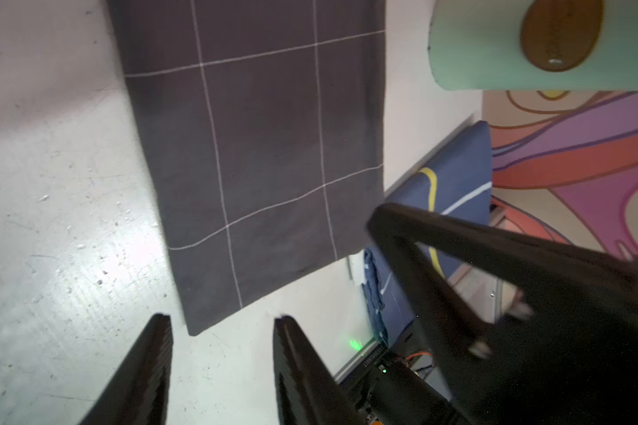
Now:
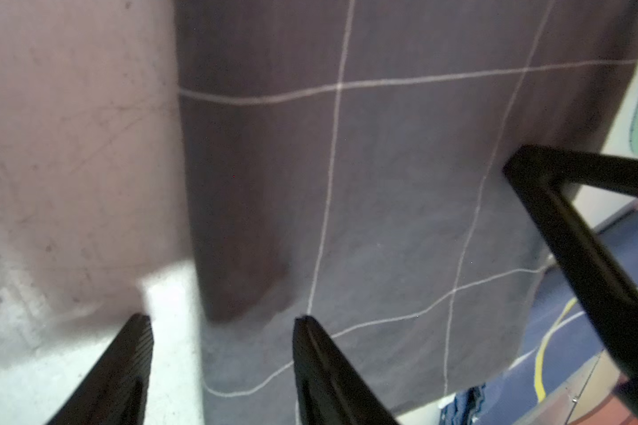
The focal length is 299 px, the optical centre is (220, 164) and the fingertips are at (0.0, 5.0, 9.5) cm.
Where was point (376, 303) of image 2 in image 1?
[266, 194]
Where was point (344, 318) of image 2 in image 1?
[248, 205]
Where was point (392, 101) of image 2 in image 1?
[231, 69]
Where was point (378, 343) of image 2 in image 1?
[278, 221]
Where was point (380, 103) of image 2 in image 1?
[228, 72]
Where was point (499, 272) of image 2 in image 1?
[354, 171]
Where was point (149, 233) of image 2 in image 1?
[121, 156]
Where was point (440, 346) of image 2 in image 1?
[325, 224]
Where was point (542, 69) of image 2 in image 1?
[328, 42]
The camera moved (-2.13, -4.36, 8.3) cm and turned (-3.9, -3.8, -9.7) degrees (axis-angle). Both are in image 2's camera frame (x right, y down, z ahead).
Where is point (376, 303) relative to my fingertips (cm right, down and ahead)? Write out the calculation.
Same point in image 1: (266, 194)
Lens distortion: small
Without the rotation = (266, 194) rotated by (3.9, 3.8, 9.7) degrees = (282, 183)
Shift in y = 183 - 303 = -120 px
Pixels from centre = 183 - 164 = 19 px
Depth = (focal length · move down - pixels from centre · move ahead) / shift = (299 · (-4.36) - 19 · 8.3) / (-120) = (-1303.64 - 157.7) / (-120) = -1461.34 / (-120) = 12.2 cm
Right of the camera ≈ 6.4 cm
Down from the camera ≈ 5.3 cm
Offset = (right, down, depth) - fingertips = (6.4, 5.3, 12.2) - (0.0, 5.0, 9.5) = (6.4, 0.3, 2.7) cm
Is that point where the fingertips would close? no
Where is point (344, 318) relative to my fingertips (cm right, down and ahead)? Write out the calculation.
Same point in image 1: (248, 205)
Lens distortion: small
Without the rotation = (248, 205) rotated by (3.9, 3.8, 9.7) degrees = (262, 191)
Shift in y = 191 - 318 = -127 px
Pixels from centre = 191 - 164 = 27 px
Depth = (focal length · move down - pixels from centre · move ahead) / shift = (299 · (-4.36) - 27 · 8.3) / (-127) = (-1303.64 - 224.1) / (-127) = -1527.74 / (-127) = 12.0 cm
Right of the camera ≈ 5.0 cm
Down from the camera ≈ 5.8 cm
Offset = (right, down, depth) - fingertips = (5.0, 5.8, 12.0) - (0.0, 5.0, 9.5) = (5.0, 0.8, 2.5) cm
Is that point where the fingertips would close? no
